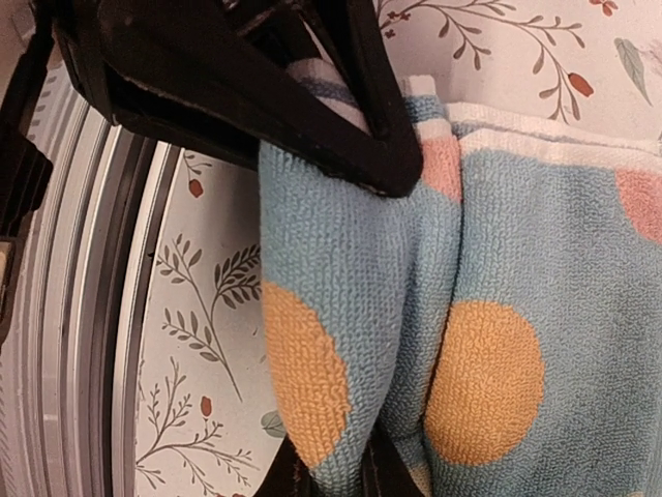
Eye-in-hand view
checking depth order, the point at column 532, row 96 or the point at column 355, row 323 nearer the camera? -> The point at column 355, row 323
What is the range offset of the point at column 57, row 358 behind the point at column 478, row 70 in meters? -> 0.040 meters
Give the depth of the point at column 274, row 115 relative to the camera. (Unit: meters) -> 0.064 meters
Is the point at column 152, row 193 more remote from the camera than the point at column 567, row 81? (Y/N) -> Y
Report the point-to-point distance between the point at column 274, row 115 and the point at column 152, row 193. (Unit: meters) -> 0.127 meters
